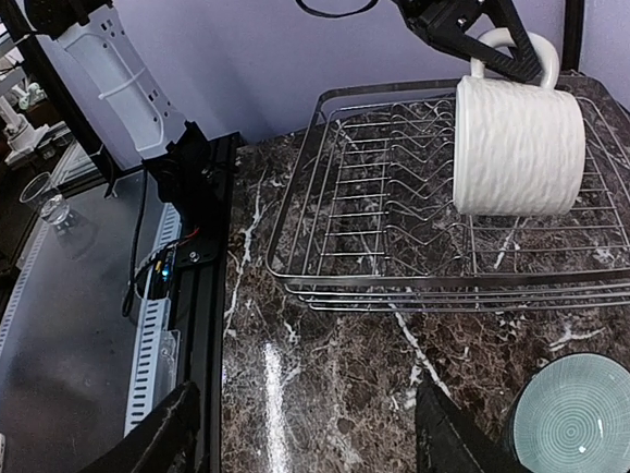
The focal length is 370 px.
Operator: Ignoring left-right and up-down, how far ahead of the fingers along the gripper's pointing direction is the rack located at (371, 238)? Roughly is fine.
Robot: 34 cm
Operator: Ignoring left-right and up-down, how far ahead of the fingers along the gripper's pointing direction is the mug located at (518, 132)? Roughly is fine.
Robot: 13 cm
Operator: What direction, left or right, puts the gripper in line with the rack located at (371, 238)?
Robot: Right
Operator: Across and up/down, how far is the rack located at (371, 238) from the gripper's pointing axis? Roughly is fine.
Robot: 8 cm right, then 13 cm down
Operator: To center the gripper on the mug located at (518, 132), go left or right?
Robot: Right
